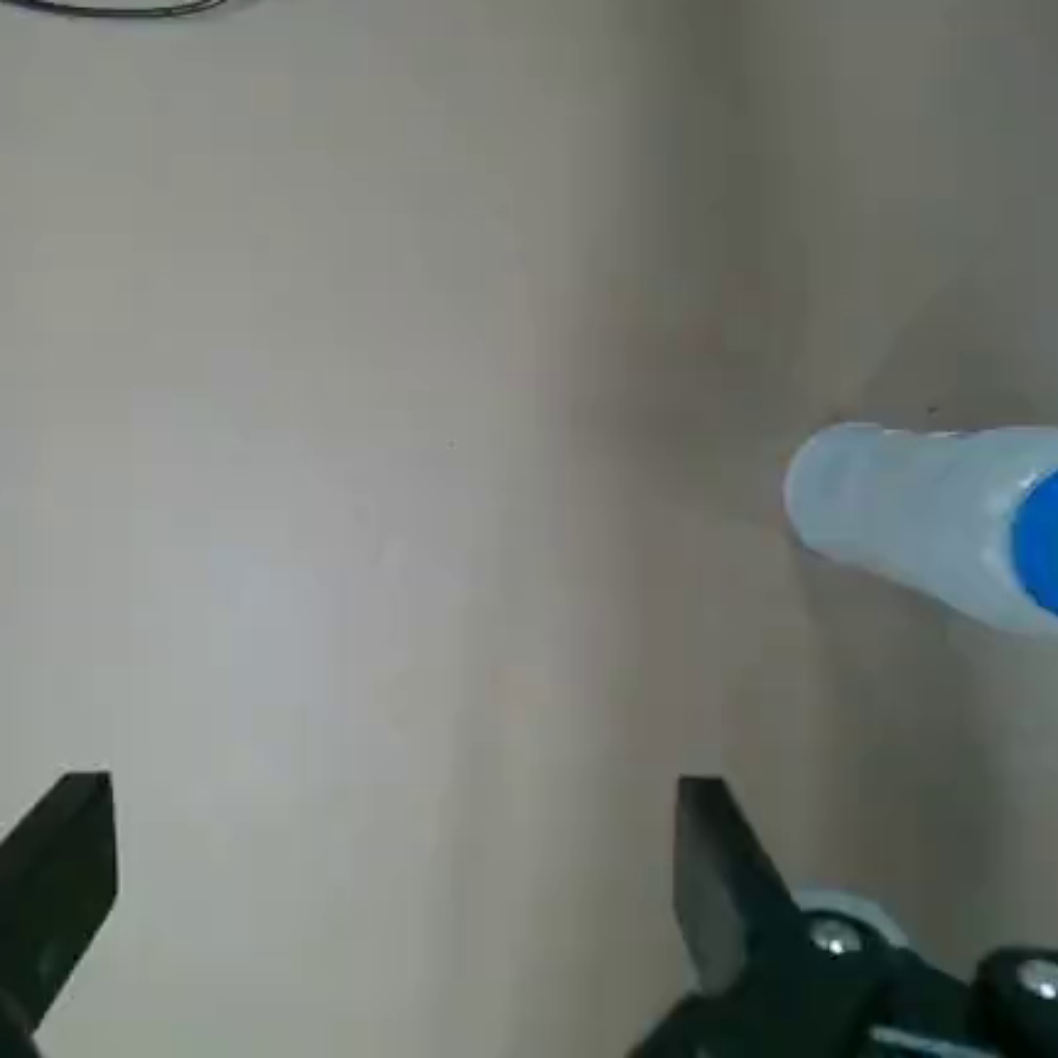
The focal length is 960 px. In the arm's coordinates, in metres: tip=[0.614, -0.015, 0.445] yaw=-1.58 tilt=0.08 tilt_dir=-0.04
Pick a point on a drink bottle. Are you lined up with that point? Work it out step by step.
Drink bottle: pixel (973, 529)
Going straight down, the gripper lands at: (448, 531)
Gap right in the picture ~ 0.218 m
Gap up in the picture ~ 0.020 m
Picture right, in the arm's axes = (cos(yaw), sin(yaw)) = (cos(-1.58), sin(-1.58)) = (-0.009, -1.000)
Picture up, in the arm's axes = (-sin(yaw), cos(yaw)) = (1.000, -0.009)
Move = gap right * picture right + gap up * picture up = 0.218 * (-0.009, -1.000) + 0.020 * (1.000, -0.009) = (0.018, -0.218) m
Goal = tip + move = (0.614, -0.015) + (0.018, -0.218) = (0.632, -0.233) m
Distance to move = sqrt(0.018**2 + (-0.218)**2) = 0.219 m
Lined up (within 0.02 m)? 0.219 >= 0.02, so no
